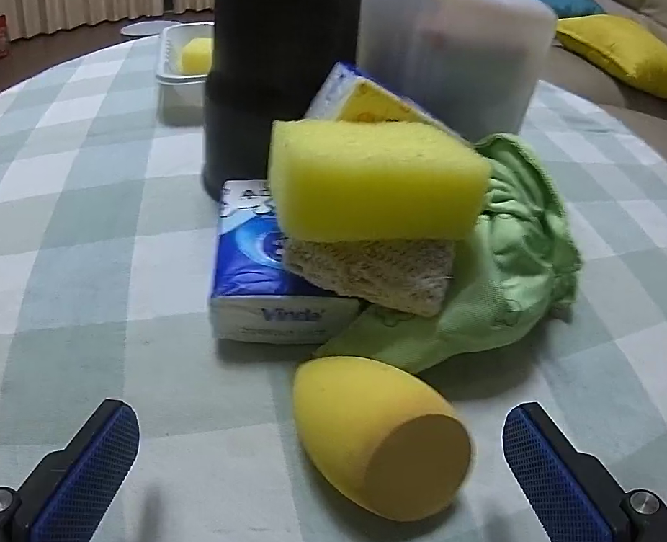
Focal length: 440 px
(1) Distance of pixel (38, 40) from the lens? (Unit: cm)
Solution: 209.5 centimeters
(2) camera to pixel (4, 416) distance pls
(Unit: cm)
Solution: 12.4 centimeters
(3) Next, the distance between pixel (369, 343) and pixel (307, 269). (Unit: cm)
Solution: 3.2 centimeters
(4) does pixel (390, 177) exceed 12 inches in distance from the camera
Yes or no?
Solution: No
